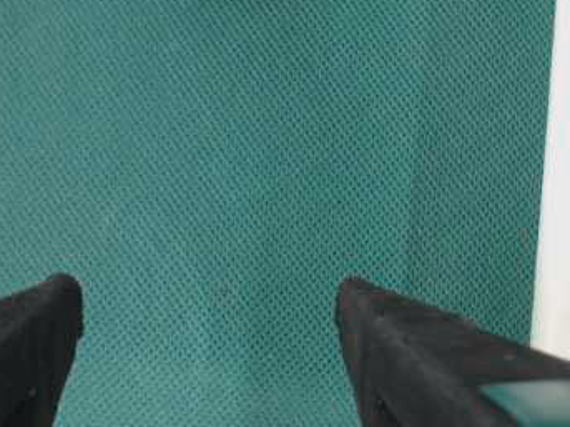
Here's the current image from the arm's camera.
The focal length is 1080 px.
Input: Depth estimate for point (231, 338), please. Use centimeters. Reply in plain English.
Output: In camera coordinates, point (231, 338) has a depth of 22.7 cm.
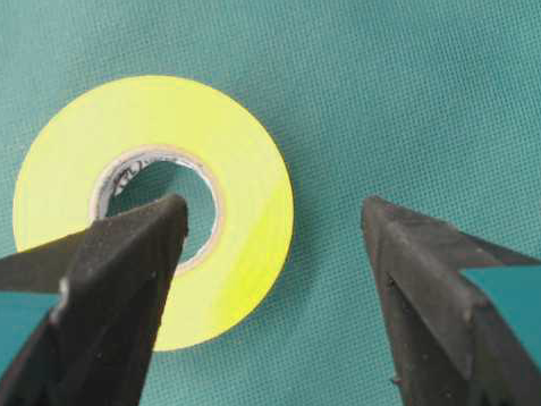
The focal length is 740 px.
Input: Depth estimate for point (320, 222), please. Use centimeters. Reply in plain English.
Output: In camera coordinates, point (320, 222) has a depth of 21.9 cm.
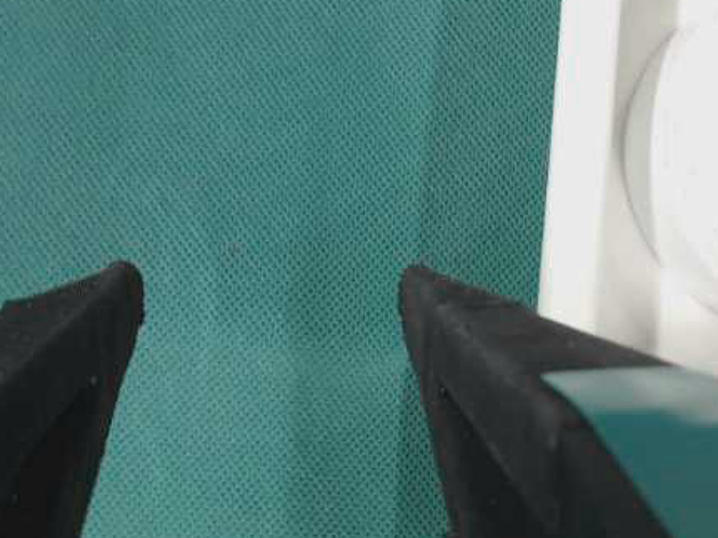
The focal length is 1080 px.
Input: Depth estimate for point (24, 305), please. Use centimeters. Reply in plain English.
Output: In camera coordinates, point (24, 305) has a depth of 12.6 cm.
